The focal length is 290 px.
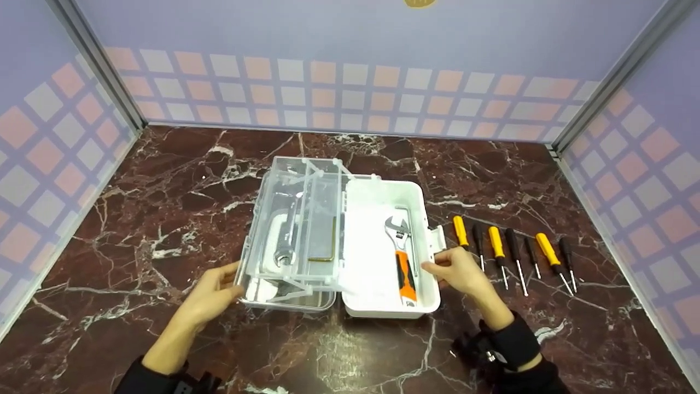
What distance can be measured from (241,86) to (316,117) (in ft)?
0.667

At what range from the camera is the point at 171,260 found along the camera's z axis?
0.540 m

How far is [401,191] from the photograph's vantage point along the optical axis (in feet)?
2.033

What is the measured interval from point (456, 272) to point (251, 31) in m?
0.643

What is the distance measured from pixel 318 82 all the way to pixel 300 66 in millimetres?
55

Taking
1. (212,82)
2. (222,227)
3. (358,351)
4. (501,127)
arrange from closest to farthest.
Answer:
(358,351) < (222,227) < (212,82) < (501,127)

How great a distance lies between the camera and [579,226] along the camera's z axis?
65.7 centimetres

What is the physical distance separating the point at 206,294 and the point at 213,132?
52.8cm

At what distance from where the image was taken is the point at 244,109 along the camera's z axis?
777mm

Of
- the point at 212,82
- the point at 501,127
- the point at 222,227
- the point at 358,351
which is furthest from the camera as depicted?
the point at 501,127

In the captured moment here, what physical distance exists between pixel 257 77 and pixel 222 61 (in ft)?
0.268

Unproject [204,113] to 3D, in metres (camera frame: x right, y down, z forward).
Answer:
(-0.403, -0.243, 0.781)

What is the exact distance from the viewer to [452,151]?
785 millimetres

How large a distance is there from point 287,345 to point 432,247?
0.977 ft

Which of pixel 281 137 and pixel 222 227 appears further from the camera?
pixel 281 137

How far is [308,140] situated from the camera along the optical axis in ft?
2.528

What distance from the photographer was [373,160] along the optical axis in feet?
2.432

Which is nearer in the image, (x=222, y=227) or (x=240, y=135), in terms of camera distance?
(x=222, y=227)

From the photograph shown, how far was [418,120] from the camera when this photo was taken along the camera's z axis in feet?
2.643

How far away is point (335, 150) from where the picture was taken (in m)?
0.755

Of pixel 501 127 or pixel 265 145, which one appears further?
pixel 501 127

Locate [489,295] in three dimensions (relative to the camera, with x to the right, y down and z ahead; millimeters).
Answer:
(199, 135, 418)

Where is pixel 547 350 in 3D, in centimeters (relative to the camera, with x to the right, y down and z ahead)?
(33.5, 25.5, 49.3)
